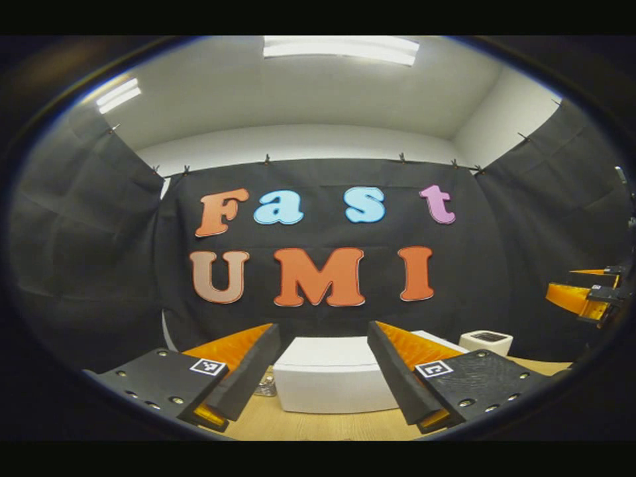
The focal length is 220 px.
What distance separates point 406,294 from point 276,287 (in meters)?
0.506

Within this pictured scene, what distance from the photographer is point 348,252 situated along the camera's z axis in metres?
0.808

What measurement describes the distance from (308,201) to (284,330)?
2.021 ft

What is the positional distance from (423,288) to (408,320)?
148 millimetres

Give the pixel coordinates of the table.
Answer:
[324, 425]

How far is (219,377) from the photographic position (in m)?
0.060

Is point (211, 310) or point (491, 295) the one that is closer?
point (491, 295)

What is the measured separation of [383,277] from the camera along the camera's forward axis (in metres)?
0.789

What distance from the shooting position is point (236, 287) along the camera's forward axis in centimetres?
80.4

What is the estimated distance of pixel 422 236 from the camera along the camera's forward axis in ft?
2.619

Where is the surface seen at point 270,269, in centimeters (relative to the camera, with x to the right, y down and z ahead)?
(-18.8, 14.1, 81.6)

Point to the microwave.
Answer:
(327, 383)

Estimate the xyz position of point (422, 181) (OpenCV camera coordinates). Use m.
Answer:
(0.500, -0.315, 0.896)

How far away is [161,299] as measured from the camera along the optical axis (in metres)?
0.802

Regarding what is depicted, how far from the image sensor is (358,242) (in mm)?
822

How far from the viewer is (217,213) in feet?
2.857

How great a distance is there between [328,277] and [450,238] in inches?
20.97

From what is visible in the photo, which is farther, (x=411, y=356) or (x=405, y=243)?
(x=405, y=243)

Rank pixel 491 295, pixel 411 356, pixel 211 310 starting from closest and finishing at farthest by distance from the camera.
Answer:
pixel 411 356 → pixel 491 295 → pixel 211 310
